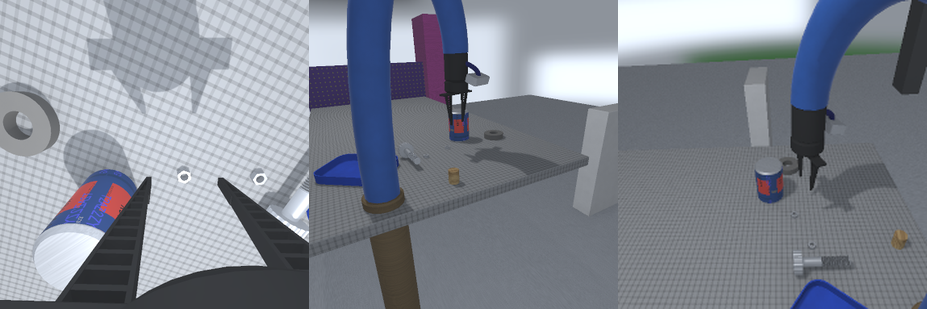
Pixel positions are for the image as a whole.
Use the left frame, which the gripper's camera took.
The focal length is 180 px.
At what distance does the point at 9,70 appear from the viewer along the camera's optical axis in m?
0.200

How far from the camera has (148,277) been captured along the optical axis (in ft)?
0.980

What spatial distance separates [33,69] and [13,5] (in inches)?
2.27

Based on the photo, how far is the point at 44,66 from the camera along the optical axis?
0.198m

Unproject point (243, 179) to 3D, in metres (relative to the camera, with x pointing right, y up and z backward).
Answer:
(0.119, -0.034, -0.237)

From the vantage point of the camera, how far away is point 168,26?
0.599 feet

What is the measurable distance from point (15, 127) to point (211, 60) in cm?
23.9

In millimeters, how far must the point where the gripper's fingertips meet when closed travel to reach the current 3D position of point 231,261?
231

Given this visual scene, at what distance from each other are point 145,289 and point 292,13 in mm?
424

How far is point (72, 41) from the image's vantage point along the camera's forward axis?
0.189 metres

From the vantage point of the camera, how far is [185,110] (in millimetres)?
209

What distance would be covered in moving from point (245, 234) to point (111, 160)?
0.738ft

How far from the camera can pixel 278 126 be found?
0.698 ft

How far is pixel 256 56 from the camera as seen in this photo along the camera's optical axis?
0.620 feet

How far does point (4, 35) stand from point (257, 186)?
1.123 ft

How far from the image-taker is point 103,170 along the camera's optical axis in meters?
0.226

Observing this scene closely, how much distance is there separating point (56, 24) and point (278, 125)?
0.882ft

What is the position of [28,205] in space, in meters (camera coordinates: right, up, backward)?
(-0.178, -0.073, -0.257)

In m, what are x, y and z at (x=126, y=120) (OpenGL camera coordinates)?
(-0.033, 0.041, -0.215)
